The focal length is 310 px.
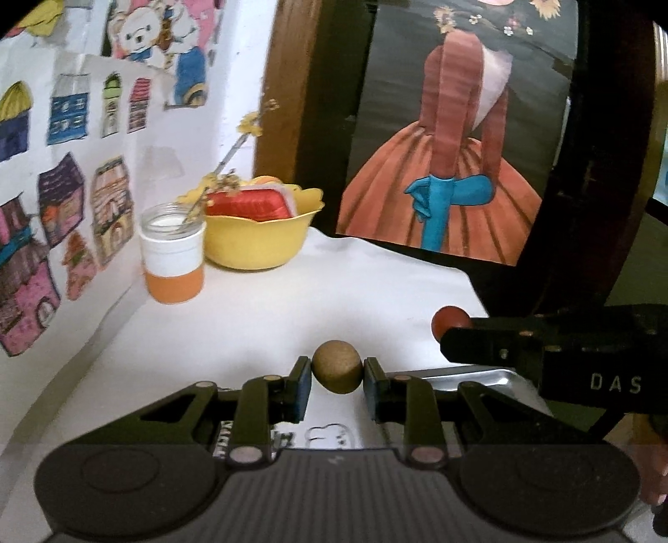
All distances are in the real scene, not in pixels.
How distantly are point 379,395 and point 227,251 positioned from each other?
0.349 m

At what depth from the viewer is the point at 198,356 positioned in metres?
0.295

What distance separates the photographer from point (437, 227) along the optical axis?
0.831m

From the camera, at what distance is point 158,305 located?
0.343m

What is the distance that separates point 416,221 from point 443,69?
43.0cm

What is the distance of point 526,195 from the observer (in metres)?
0.770

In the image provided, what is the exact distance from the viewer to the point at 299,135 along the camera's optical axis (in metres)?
0.521

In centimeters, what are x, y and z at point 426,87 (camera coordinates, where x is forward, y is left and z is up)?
(62.6, -22.2, 50.1)

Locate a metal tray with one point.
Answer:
(472, 376)

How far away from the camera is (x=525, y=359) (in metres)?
0.109

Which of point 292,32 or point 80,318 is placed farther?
point 292,32

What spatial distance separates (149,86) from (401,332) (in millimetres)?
432

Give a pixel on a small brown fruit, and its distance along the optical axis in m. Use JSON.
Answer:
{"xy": [337, 366], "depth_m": 0.148}

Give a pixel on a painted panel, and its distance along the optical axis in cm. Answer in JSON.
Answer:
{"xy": [451, 167], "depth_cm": 73.8}

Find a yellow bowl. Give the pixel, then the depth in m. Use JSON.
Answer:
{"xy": [259, 244], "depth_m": 0.397}

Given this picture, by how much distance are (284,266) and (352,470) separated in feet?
1.430

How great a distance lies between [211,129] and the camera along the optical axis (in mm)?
453

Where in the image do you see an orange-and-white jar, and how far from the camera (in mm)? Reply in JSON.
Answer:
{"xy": [173, 259], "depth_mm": 317}

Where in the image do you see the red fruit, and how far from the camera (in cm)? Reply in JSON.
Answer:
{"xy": [449, 320], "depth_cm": 16.2}

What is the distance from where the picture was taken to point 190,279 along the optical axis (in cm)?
34.8

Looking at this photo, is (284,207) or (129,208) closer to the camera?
(129,208)

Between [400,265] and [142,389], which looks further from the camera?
[400,265]

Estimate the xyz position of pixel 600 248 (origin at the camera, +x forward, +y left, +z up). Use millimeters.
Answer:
(628, -744, 115)
